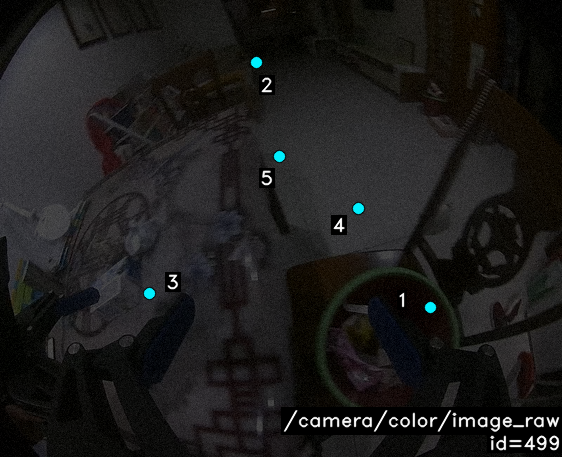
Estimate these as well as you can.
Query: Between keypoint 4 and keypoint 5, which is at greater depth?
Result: Keypoint 5.
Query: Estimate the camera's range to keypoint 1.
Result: Approximately 12.2 inches.
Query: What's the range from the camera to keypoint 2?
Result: Approximately 138.0 inches.
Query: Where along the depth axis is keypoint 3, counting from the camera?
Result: Approximately 12.7 inches.
